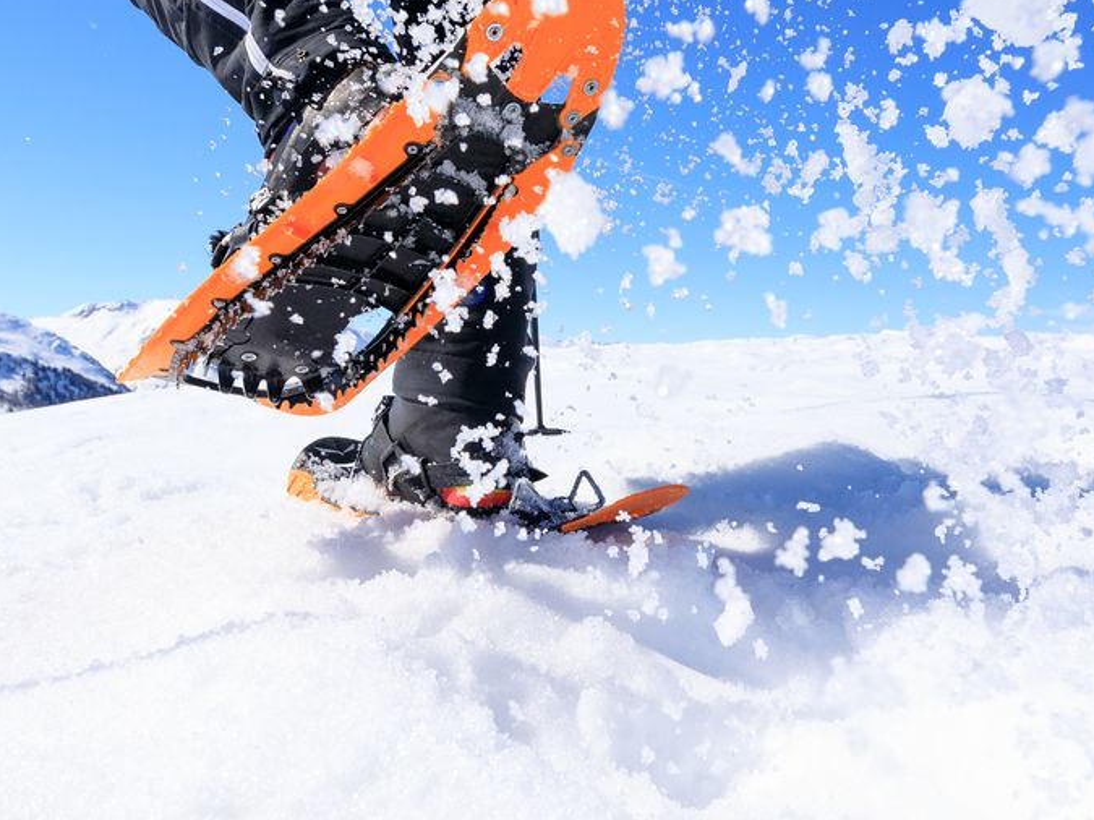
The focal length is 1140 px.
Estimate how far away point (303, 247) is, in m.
1.314
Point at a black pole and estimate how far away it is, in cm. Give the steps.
Location: (537, 375)
Edge pixels: (530, 307), (545, 433)
Apparent size = √((545 - 530)² + (433 - 307)²) = 127 px
Real size ≈ 19.0 cm
Depth = focal length × real size / apparent size = 1140 × 19.0 / 127 = 170.6 cm
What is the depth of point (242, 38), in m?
1.335
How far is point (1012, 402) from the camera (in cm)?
183.2
